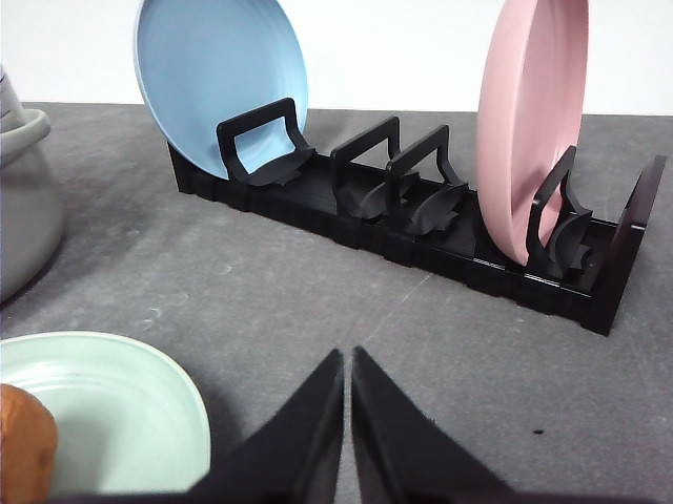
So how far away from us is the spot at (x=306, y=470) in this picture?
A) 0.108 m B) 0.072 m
B
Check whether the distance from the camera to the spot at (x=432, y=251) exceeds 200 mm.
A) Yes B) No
A
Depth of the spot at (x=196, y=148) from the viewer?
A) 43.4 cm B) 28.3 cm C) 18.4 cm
A
